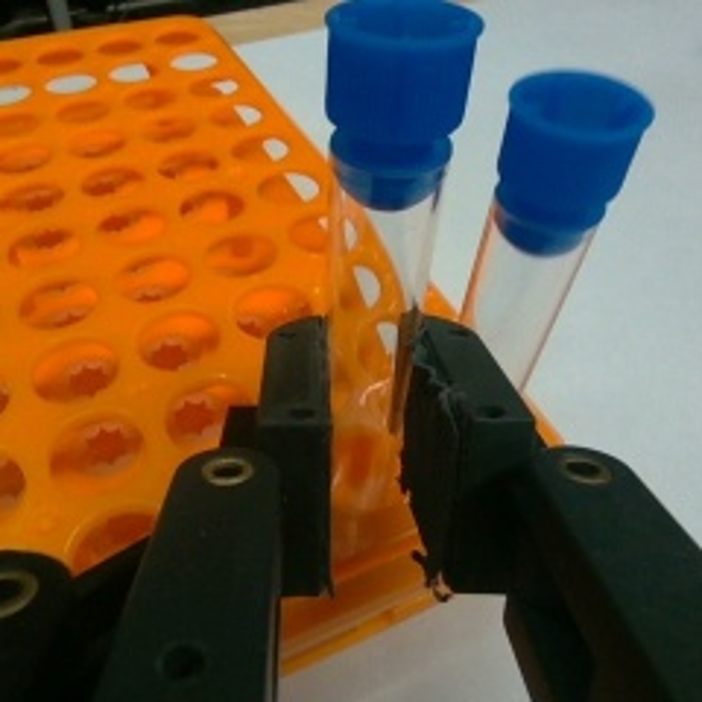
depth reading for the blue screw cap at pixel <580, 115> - 7.6 centimeters.
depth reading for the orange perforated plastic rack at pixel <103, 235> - 16.9 centimeters.
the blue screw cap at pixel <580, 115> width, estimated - 1.5 centimeters.
